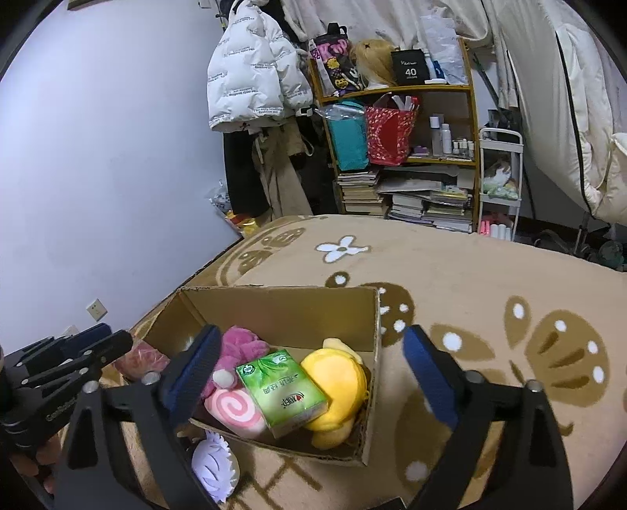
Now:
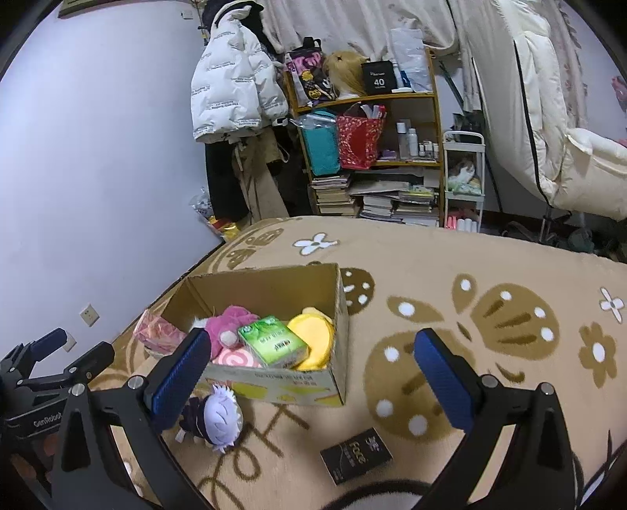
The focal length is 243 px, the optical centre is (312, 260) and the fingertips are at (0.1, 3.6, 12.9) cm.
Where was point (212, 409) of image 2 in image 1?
[200, 461]
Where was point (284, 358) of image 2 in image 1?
[294, 418]
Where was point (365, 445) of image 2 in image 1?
out of view
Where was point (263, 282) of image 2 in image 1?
[274, 303]
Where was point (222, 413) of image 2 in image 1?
[213, 468]
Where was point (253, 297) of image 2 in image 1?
[262, 318]
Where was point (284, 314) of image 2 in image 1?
[302, 340]
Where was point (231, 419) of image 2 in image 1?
[223, 476]
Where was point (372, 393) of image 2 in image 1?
[403, 452]
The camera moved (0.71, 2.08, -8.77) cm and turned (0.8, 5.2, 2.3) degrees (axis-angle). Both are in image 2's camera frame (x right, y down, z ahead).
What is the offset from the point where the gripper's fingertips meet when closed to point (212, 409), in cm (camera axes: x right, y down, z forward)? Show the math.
Match in image 1: (200, 461)
Lens distortion: too large to triangulate
Depth ≈ 22.4 cm
Right of the camera ≈ -11.6 cm
Down from the camera ≈ 17.3 cm
Offset = (right, down, depth) − fingertips = (-11.6, 17.3, 22.4) − (0.1, 3.6, 12.9) = (-11.7, 13.7, 9.5) cm
Is that point where the fingertips would close? no
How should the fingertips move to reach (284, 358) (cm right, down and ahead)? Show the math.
Match in image 1: (294, 418)
Lens distortion: too large to triangulate
Depth ≈ 24.4 cm
Right of the camera ≈ -3.0 cm
Down from the camera ≈ 10.6 cm
Offset = (right, down, depth) − fingertips = (-3.0, 10.6, 24.4) − (0.1, 3.6, 12.9) = (-3.1, 7.0, 11.5) cm
Is that point where the fingertips would close? no
